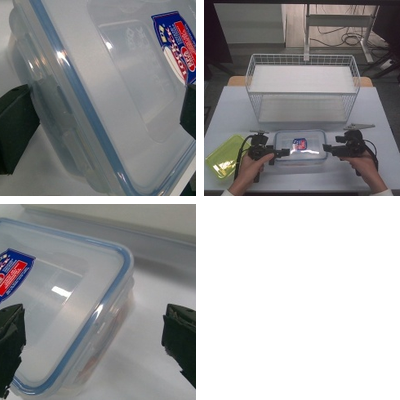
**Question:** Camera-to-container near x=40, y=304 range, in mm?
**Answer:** Looks like 136 mm.

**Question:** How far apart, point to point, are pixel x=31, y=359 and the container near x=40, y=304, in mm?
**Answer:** Around 38 mm, point to point.

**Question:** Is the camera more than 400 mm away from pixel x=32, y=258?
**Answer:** No.

